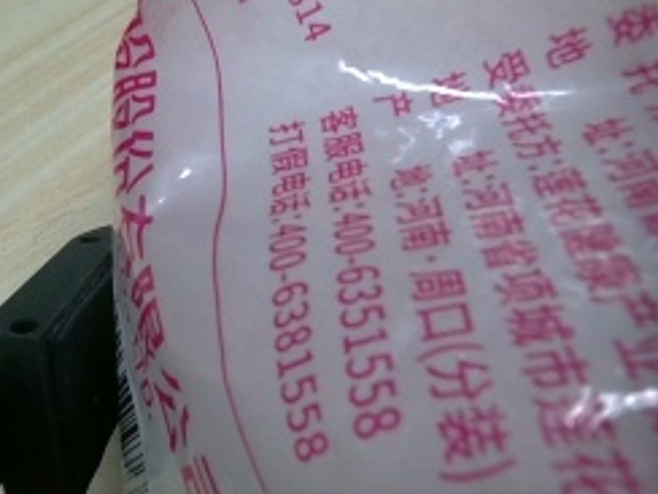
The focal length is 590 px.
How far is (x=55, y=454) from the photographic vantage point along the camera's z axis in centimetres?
7.2

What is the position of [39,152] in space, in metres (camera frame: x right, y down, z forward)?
(-0.063, -0.021, 0.126)

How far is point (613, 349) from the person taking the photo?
5.2 cm

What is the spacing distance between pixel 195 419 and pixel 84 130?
0.299 ft

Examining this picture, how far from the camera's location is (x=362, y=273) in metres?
0.06

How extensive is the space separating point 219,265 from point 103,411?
3.0cm

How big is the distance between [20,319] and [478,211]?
57 millimetres

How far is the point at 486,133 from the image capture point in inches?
2.76

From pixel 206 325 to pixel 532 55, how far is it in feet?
0.17

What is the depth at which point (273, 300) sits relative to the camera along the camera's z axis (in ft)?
0.20

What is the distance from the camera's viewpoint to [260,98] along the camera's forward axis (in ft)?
0.26

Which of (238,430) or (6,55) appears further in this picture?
(6,55)

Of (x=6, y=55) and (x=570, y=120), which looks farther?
(x=6, y=55)

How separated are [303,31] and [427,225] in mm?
34

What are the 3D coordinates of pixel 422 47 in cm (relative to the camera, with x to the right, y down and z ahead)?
(1.2, -2.6, 7.6)

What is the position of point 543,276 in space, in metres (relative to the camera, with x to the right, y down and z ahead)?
(0.021, 0.003, 0.058)

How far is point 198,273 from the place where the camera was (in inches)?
2.63

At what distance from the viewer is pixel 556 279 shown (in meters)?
0.06

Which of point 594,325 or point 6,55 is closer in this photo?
point 594,325

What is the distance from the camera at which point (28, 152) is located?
0.12 metres

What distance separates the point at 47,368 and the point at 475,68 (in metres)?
0.07
